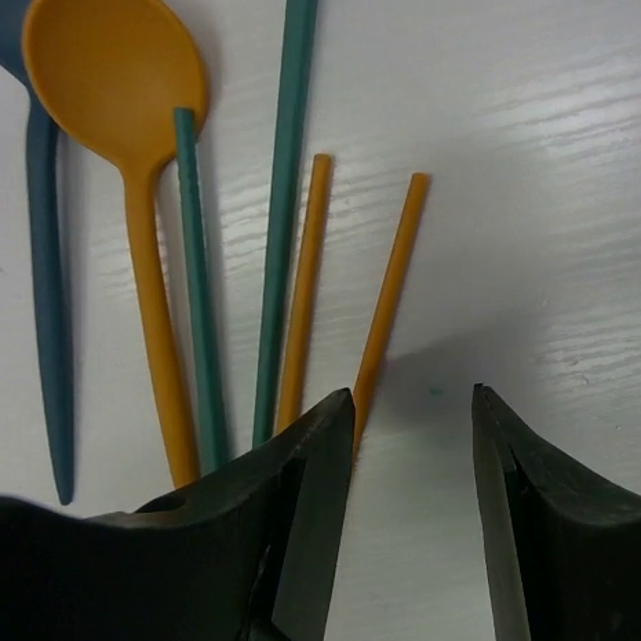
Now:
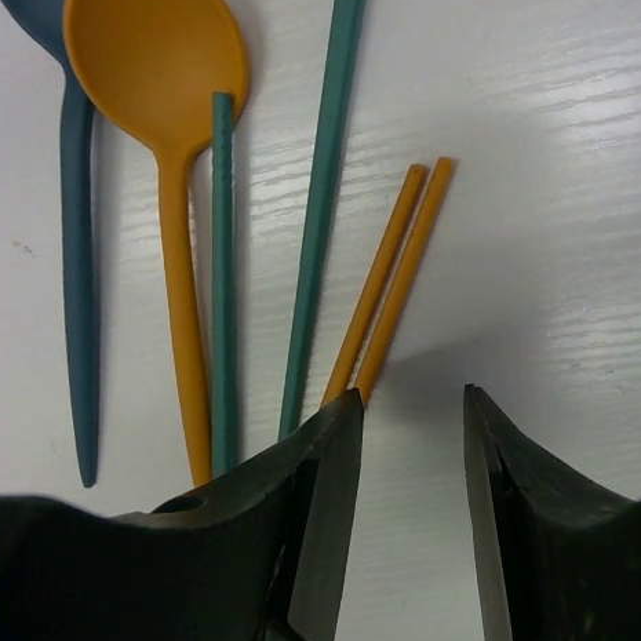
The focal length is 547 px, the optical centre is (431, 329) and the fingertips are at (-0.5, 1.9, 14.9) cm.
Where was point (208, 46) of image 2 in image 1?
[167, 63]
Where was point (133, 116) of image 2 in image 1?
[94, 132]
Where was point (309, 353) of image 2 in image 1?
[282, 357]
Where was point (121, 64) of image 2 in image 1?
[82, 83]
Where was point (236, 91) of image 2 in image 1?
[196, 106]
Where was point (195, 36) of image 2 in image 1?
[153, 55]
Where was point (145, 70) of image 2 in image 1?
[105, 89]
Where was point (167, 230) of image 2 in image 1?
[135, 241]
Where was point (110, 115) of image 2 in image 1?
[72, 131]
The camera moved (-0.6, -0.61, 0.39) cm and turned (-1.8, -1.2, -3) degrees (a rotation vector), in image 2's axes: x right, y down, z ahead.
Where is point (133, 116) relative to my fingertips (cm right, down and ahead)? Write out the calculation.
Same point in image 1: (94, 132)
Lens distortion: small
Without the rotation = (94, 132) rotated by (1.8, 1.2, 3) degrees = (117, 98)
Shift in y = 98 - 116 = -18 px
Pixels from centre = 98 - 329 = -231 px
Depth = (focal length * move down - pixels from centre * move ahead) / shift = (547 * (-0.61) - (-231) * 0.39) / (-18) = (-333.67 - (-90.09)) / (-18) = -243.58 / (-18) = 13.5 cm
Right of the camera = (x - centre x) * depth / focal length = (133 - 431) * 13.5 / 547 = -7.4 cm
Down from the camera = (y - centre y) * depth / focal length = (116 - 329) * 13.5 / 547 = -5.3 cm
From the fingertips = (right, down, depth) - fingertips = (-7.4, -5.3, 13.5) - (-0.5, 1.9, 14.9) = (-6.9, -7.2, -1.4) cm
Between the fingers? no
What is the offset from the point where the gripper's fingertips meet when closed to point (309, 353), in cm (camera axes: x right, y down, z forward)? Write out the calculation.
Same point in image 1: (282, 357)
Lens distortion: small
Without the rotation = (282, 357) rotated by (1.8, 1.2, 3) degrees = (294, 332)
Shift in y = 332 - 353 = -21 px
Pixels from centre = 332 - 329 = 3 px
Depth = (focal length * move down - pixels from centre * move ahead) / shift = (547 * (-0.61) - 3 * 0.39) / (-21) = (-333.67 - 1.17) / (-21) = -334.84 / (-21) = 15.9 cm
Right of the camera = (x - centre x) * depth / focal length = (309 - 431) * 15.9 / 547 = -3.5 cm
Down from the camera = (y - centre y) * depth / focal length = (353 - 329) * 15.9 / 547 = 0.7 cm
From the fingertips = (right, down, depth) - fingertips = (-3.5, 0.7, 15.9) - (-0.5, 1.9, 14.9) = (-3.0, -1.2, 1.0) cm
Between the fingers? no
